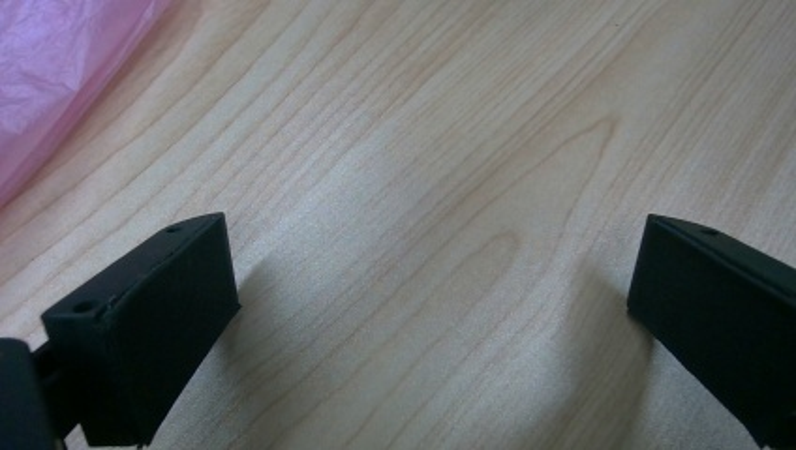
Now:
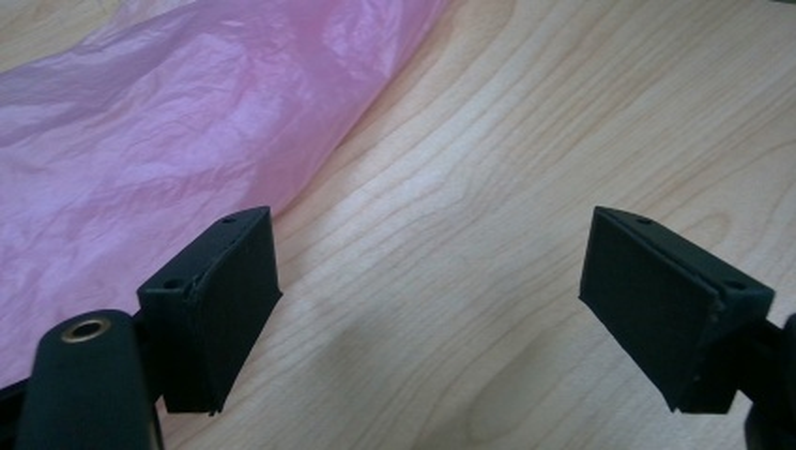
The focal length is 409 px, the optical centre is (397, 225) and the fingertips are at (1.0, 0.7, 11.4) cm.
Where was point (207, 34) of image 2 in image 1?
out of view
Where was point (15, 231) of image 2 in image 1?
out of view
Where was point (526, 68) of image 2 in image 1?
[289, 59]
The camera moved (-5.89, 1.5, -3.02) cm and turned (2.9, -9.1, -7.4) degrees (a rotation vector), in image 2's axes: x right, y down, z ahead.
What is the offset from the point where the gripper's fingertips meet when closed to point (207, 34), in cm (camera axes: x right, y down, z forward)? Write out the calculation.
Match in image 1: out of view, so can't triangulate
Estimated depth ≈ 16.2 cm
Right of the camera ≈ -7.6 cm
Down from the camera ≈ -7.7 cm
From the fingertips = (right, down, depth) - fingertips = (-7.6, -7.7, 16.2) - (1.0, 0.7, 11.4) = (-8.6, -8.4, 4.8) cm
Between the fingers? no
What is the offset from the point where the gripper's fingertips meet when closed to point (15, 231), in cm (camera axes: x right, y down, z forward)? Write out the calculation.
Match in image 1: out of view, so can't triangulate
Estimated depth ≈ 14.0 cm
Right of the camera = (x - centre x) × depth / focal length = (15 - 397) × 14.0 / 409 = -13.1 cm
Down from the camera = (y - centre y) × depth / focal length = (231 - 225) × 14.0 / 409 = 0.2 cm
From the fingertips = (right, down, depth) - fingertips = (-13.1, 0.2, 14.0) - (1.0, 0.7, 11.4) = (-14.1, -0.5, 2.6) cm
Between the fingers? no
